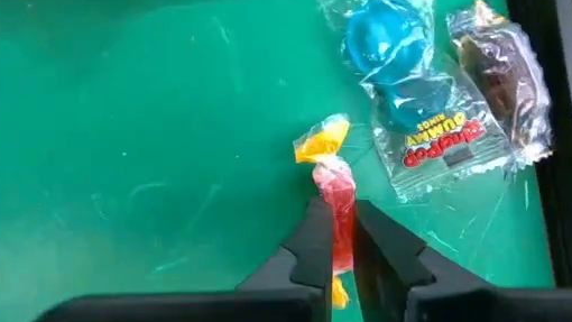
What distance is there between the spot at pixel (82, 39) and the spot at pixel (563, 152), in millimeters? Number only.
158
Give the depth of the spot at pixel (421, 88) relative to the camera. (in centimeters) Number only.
11.1
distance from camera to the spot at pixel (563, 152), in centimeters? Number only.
11.8
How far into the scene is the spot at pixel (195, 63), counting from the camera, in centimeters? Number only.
11.1
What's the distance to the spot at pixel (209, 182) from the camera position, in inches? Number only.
4.5
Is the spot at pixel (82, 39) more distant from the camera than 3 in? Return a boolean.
true
